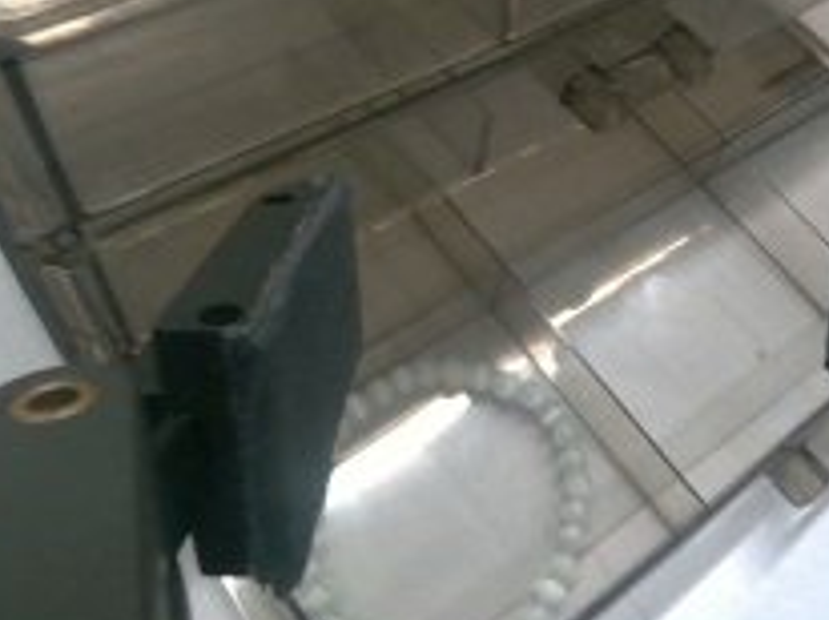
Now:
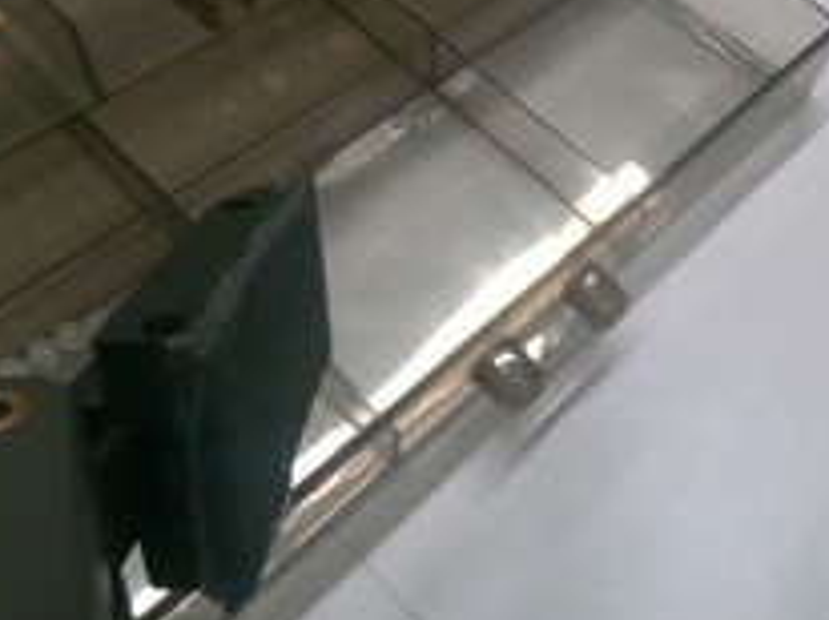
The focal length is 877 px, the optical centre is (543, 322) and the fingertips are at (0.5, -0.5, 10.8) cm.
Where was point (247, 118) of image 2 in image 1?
[572, 205]
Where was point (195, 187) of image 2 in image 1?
[528, 261]
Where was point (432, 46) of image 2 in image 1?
[712, 148]
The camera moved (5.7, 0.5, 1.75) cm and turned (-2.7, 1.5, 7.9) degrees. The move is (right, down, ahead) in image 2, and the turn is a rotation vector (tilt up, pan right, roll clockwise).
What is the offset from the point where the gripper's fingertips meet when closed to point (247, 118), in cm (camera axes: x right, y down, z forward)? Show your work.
Match in image 1: (572, 205)
Lens distortion: small
Without the rotation = (572, 205) rotated by (2.7, -1.5, -7.9) degrees = (530, 161)
Parallax in x = 530 - 247 = 283 px
Pixels from centre = 530 - 543 = -13 px
Depth = (focal length * move right - pixels from centre * move ahead) / parallax = (877 * 5.7 - (-13) * 1.75) / 283 = (4998.9 - (-22.75)) / 283 = 5021.65 / 283 = 17.7 cm
Right of the camera = (x - centre x) * depth / focal length = (247 - 543) * 17.7 / 877 = -6.0 cm
Down from the camera = (y - centre y) * depth / focal length = (118 - 322) * 17.7 / 877 = -4.1 cm
Offset = (right, down, depth) - fingertips = (-6.0, -4.1, 17.7) - (0.5, -0.5, 10.8) = (-6.5, -3.6, 6.9) cm
Between the fingers? no
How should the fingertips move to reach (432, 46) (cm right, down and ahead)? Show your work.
Match in image 1: (712, 148)
Lens distortion: small
Without the rotation = (712, 148) rotated by (2.7, -1.5, -7.9) degrees = (662, 85)
Parallax in x = 662 - 432 = 230 px
Pixels from centre = 662 - 543 = 119 px
Depth = (focal length * move right - pixels from centre * move ahead) / parallax = (877 * 5.7 - 119 * 1.75) / 230 = (4998.9 - 208.25) / 230 = 4790.65 / 230 = 20.8 cm
Right of the camera = (x - centre x) * depth / focal length = (432 - 543) * 20.8 / 877 = -2.6 cm
Down from the camera = (y - centre y) * depth / focal length = (46 - 322) * 20.8 / 877 = -6.5 cm
Offset = (right, down, depth) - fingertips = (-2.6, -6.5, 20.8) - (0.5, -0.5, 10.8) = (-3.1, -6.0, 10.0) cm
Between the fingers? no
